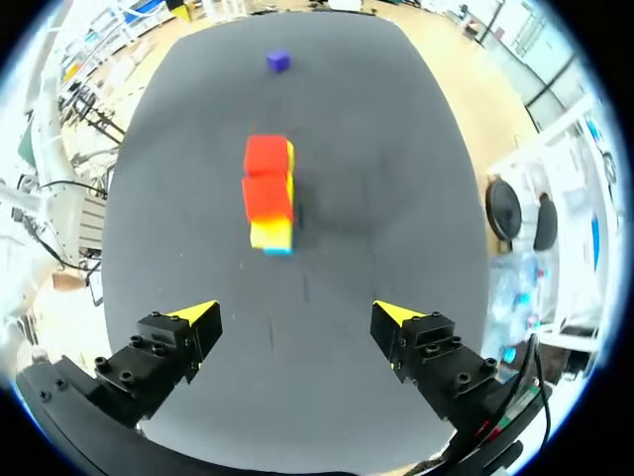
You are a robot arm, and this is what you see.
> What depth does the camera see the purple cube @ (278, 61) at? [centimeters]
Around 27 centimeters.
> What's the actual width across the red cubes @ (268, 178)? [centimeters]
roughly 3 centimeters
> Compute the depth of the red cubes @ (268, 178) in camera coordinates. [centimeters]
Roughly 14 centimeters.
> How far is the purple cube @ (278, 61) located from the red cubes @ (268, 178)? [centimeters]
Looks like 29 centimeters.
